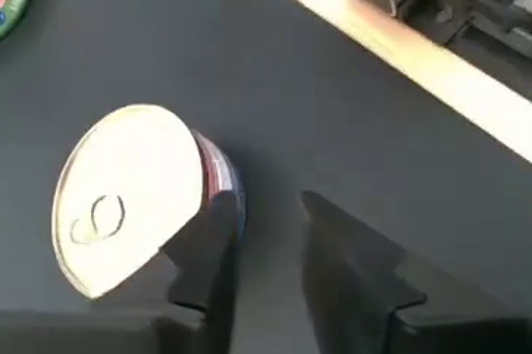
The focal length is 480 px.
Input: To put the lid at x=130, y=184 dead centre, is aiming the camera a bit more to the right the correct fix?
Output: no
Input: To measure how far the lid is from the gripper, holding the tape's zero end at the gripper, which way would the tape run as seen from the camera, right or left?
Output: left
